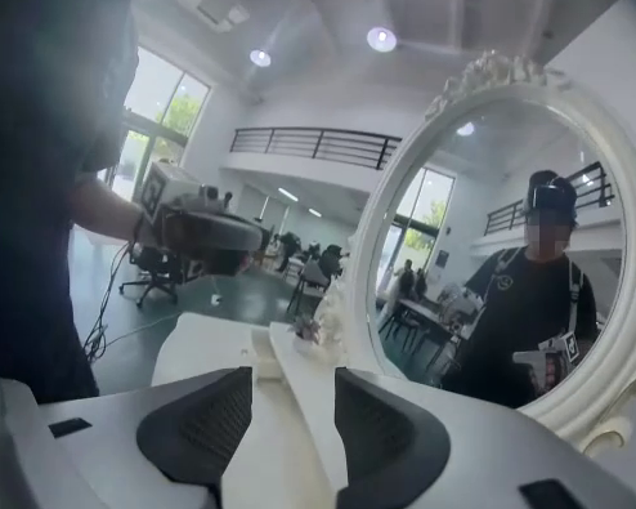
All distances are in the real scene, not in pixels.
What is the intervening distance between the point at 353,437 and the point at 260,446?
0.340 m

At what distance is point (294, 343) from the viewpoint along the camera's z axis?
48.6 cm

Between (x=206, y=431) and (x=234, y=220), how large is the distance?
225 millimetres

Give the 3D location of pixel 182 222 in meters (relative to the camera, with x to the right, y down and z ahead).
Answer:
(-0.177, -0.046, 0.220)

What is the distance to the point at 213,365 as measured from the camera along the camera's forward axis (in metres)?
0.390

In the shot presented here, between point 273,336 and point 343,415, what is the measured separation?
0.437 m

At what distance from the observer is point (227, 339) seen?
0.500 metres

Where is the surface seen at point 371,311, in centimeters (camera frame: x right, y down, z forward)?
(13.0, 13.5, 45.0)

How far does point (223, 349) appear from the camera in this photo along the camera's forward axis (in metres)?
0.455

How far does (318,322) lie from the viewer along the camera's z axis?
0.502m

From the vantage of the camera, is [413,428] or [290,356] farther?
[290,356]

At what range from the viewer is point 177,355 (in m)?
0.362

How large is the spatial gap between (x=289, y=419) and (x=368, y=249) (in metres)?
0.427

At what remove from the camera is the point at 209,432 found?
0.059m

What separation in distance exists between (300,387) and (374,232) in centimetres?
37.4

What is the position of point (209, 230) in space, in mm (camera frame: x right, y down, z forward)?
(-140, -34, 230)

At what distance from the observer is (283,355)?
427 mm

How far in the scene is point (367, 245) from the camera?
0.446 meters

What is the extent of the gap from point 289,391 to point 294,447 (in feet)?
0.486
